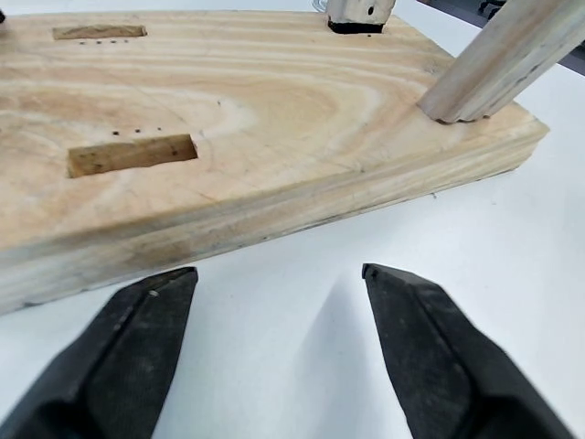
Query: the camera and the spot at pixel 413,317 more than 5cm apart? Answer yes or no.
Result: yes
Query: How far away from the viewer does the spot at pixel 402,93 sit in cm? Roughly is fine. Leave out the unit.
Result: 15
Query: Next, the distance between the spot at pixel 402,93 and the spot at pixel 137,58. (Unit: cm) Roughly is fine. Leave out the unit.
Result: 13
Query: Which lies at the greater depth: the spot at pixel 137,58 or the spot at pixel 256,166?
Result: spot at pixel 137,58
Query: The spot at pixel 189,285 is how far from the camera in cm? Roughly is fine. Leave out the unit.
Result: 9
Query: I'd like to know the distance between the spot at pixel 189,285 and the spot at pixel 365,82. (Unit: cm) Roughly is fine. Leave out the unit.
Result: 14
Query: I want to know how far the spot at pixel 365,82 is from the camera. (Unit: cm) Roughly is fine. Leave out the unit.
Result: 15
